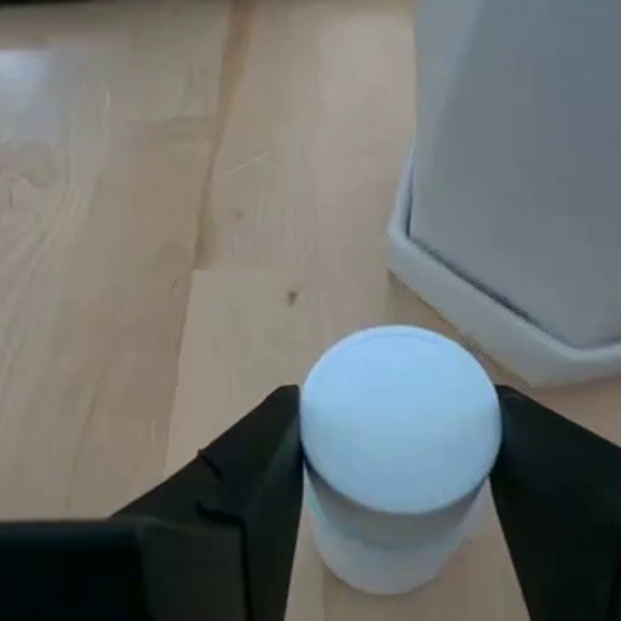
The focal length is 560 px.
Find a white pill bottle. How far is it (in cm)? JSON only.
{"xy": [399, 430], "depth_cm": 9.4}
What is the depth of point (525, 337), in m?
0.157
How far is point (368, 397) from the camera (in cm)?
9.7
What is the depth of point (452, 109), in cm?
11.9
